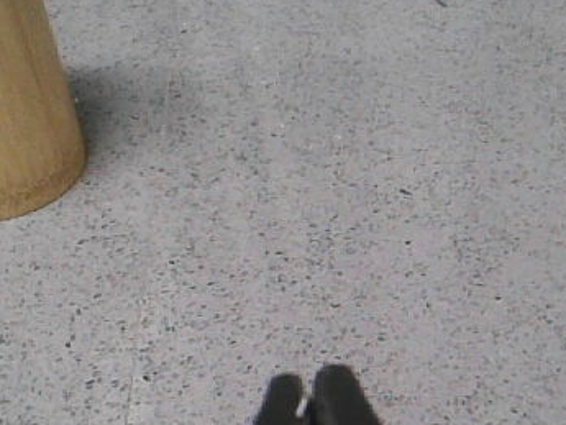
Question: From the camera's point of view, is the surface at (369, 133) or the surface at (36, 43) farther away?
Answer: The surface at (369, 133)

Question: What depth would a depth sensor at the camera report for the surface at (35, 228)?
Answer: 38.3 cm

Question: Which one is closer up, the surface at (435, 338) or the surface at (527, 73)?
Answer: The surface at (435, 338)

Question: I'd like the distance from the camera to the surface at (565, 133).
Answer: 41.7 cm

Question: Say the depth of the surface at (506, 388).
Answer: 31.4 cm

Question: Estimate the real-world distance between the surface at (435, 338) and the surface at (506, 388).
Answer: 3.4 cm

